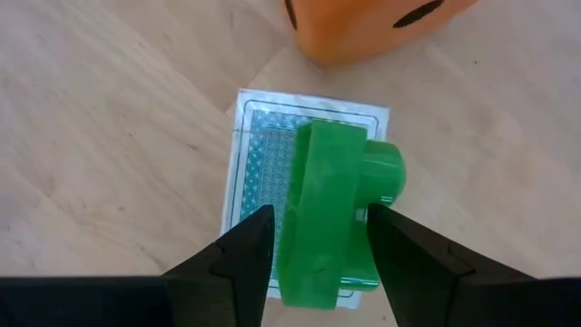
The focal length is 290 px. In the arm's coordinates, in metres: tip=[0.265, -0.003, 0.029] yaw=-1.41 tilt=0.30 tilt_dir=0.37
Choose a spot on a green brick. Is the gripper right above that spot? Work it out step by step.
Green brick: pixel (331, 213)
Where the gripper would land: (320, 214)
Offset right in the image ≈ 0.003 m
Offset up in the image ≈ 0.002 m
Image right, in the arm's axes = (cos(yaw), sin(yaw)) = (cos(-1.41), sin(-1.41)) = (0.160, -0.987)
Image up, in the arm's axes = (-sin(yaw), cos(yaw)) = (0.987, 0.160)
Move = offset right × image right + offset up × image up = 0.003 × (0.160, -0.987) + 0.002 × (0.987, 0.160) = (0.002, -0.003) m
New position = tip + move = (0.265, -0.003) + (0.002, -0.003) = (0.267, -0.006) m
Length of the move = √(0.002² + (-0.003)²) = 0.004 m
Lined up (within 0.02 m)? 0.004 < 0.02, so yes
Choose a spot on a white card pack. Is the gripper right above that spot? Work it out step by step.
White card pack: pixel (259, 144)
Where the gripper would land: (320, 214)
Offset right in the image ≈ -0.026 m
Offset up in the image ≈ 0.026 m
Image right, in the arm's axes = (cos(yaw), sin(yaw)) = (cos(-1.41), sin(-1.41)) = (0.160, -0.987)
Image up, in the arm's axes = (-sin(yaw), cos(yaw)) = (0.987, 0.160)
Move = offset right × image right + offset up × image up = -0.026 × (0.160, -0.987) + 0.026 × (0.987, 0.160) = (0.022, 0.030) m
New position = tip + move = (0.265, -0.003) + (0.022, 0.030) = (0.287, 0.027) m
Length of the move = √(0.022² + 0.030²) = 0.037 m
Lined up (within 0.02 m)? 0.037 ≥ 0.02, so no
